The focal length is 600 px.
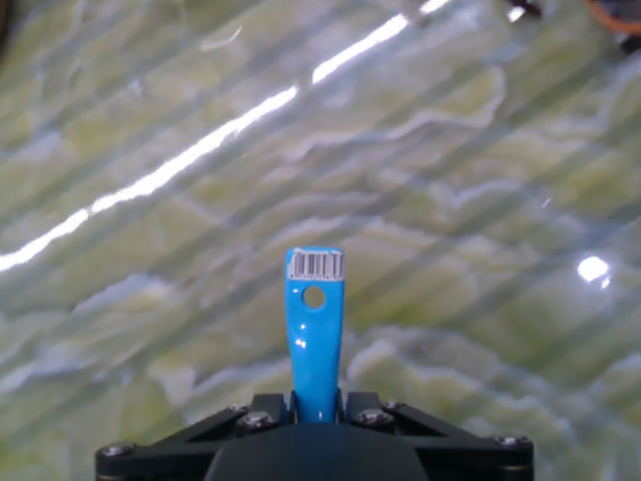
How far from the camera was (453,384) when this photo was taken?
1.082ft

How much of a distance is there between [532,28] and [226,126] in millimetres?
195

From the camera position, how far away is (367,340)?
1.111ft

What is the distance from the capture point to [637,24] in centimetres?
34.2

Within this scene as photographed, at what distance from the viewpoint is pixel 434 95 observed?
36.2 cm

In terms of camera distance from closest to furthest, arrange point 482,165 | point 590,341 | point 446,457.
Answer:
1. point 446,457
2. point 590,341
3. point 482,165

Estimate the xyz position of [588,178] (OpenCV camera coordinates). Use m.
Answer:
(0.153, -0.035, 0.343)

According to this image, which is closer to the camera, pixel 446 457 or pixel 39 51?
pixel 446 457

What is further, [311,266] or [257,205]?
[257,205]

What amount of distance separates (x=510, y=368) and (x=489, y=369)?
11mm

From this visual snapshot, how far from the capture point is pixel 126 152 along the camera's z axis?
375 millimetres

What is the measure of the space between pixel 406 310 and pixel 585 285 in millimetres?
99

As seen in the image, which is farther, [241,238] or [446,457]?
[241,238]

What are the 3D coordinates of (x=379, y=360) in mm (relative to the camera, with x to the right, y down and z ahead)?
(33, 67, 336)

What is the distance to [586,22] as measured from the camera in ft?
1.18

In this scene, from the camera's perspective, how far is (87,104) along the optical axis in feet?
1.26

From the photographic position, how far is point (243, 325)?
0.35 metres

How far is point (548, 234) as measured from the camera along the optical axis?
13.38 inches

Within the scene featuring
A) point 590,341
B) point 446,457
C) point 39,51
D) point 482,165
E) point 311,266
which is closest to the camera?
point 446,457

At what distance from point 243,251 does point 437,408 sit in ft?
0.46

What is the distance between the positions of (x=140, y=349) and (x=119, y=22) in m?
0.21

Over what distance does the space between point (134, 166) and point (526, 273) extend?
0.791 ft

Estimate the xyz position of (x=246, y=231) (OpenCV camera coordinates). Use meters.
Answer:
(-0.044, -0.005, 0.358)
